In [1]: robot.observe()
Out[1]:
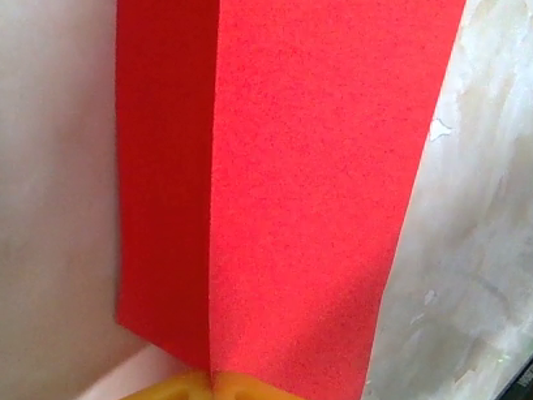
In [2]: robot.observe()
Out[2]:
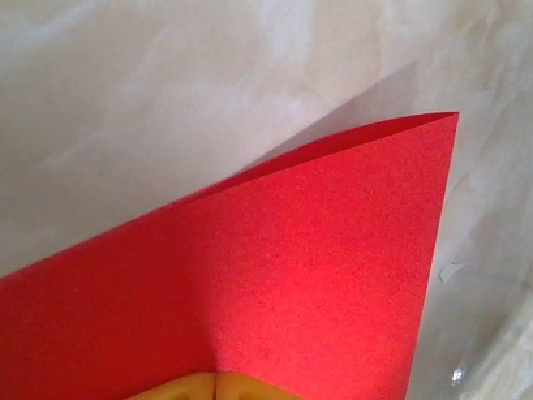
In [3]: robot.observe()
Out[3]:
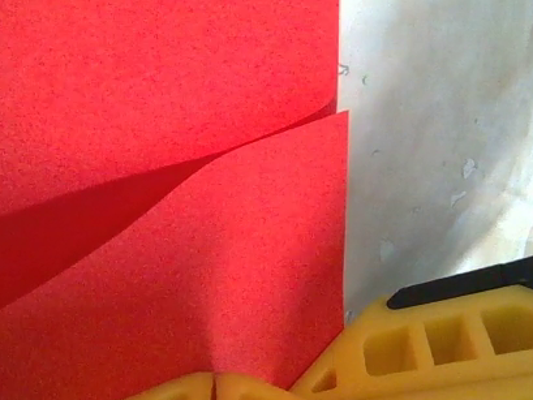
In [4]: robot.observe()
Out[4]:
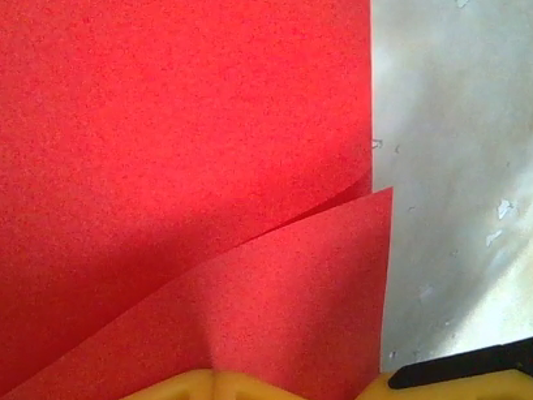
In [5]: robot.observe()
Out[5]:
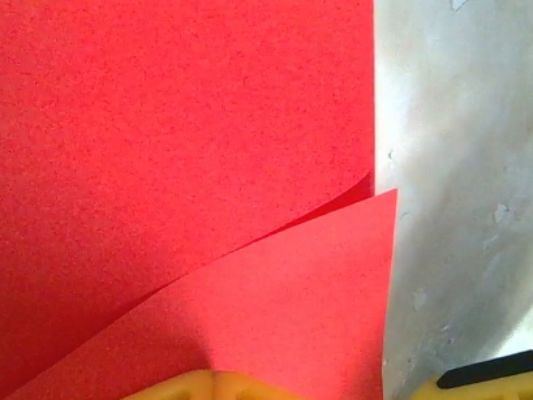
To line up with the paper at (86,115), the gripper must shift left.
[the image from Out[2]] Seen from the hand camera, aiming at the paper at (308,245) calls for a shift up.
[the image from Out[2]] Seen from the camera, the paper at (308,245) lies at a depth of 0.10 m.
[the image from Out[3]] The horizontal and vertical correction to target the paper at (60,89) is 0.02 m left and 0.06 m up.
